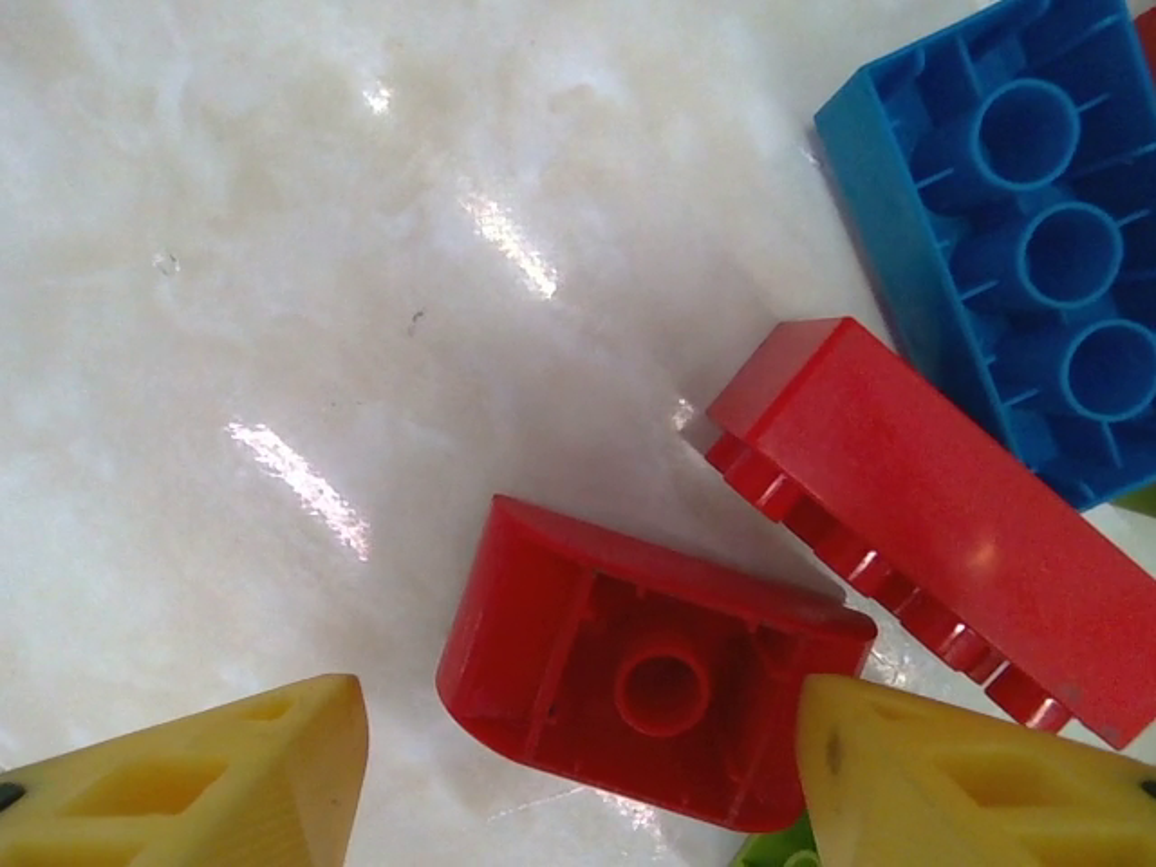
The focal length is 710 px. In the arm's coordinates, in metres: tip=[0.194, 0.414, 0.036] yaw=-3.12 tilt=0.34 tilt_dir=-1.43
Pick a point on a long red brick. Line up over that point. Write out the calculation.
Long red brick: pixel (940, 524)
Going straight down, the gripper lands at: (585, 677)
Gap right in the picture ~ 0.044 m
Gap up in the picture ~ 0.026 m
Picture right, in the arm's axes = (cos(yaw), sin(yaw)) = (cos(-3.12), sin(-3.12)) = (-1.000, -0.022)
Picture up, in the arm's axes = (-sin(yaw), cos(yaw)) = (0.022, -1.000)
Move = gap right * picture right + gap up * picture up = 0.044 * (-1.000, -0.022) + 0.026 * (0.022, -1.000) = (-0.043, -0.027) m
New position = tip + move = (0.194, 0.414) + (-0.043, -0.027) = (0.151, 0.387) m
Length of the move = sqrt((-0.043)**2 + (-0.027)**2) = 0.051 m
Already lined up (within 0.02 m)? 0.051 >= 0.02, so no
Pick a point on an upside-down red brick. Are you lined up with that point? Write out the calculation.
Upside-down red brick: pixel (651, 652)
Going straight down, the gripper lands at: (585, 677)
Gap right in the picture ~ 0.009 m
Gap up in the picture ~ 0.006 m
Picture right, in the arm's axes = (cos(yaw), sin(yaw)) = (cos(-3.12), sin(-3.12)) = (-1.000, -0.022)
Picture up, in the arm's axes = (-sin(yaw), cos(yaw)) = (0.022, -1.000)
Move = gap right * picture right + gap up * picture up = 0.009 * (-1.000, -0.022) + 0.006 * (0.022, -1.000) = (-0.009, -0.006) m
New position = tip + move = (0.194, 0.414) + (-0.009, -0.006) = (0.185, 0.408) m
Length of the move = sqrt((-0.009)**2 + (-0.006)**2) = 0.011 m
Lined up (within 0.02 m)? 0.011 < 0.02, so yes
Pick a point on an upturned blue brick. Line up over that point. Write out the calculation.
Upturned blue brick: pixel (1030, 217)
Going straight down, the gripper lands at: (585, 677)
Gap right in the picture ~ 0.057 m
Gap up in the picture ~ 0.064 m
Picture right, in the arm's axes = (cos(yaw), sin(yaw)) = (cos(-3.12), sin(-3.12)) = (-1.000, -0.022)
Picture up, in the arm's axes = (-sin(yaw), cos(yaw)) = (0.022, -1.000)
Move = gap right * picture right + gap up * picture up = 0.057 * (-1.000, -0.022) + 0.064 * (0.022, -1.000) = (-0.056, -0.065) m
New position = tip + move = (0.194, 0.414) + (-0.056, -0.065) = (0.138, 0.349) m
Length of the move = sqrt((-0.056)**2 + (-0.065)**2) = 0.086 m
Already lined up (within 0.02 m)? 0.086 >= 0.02, so no
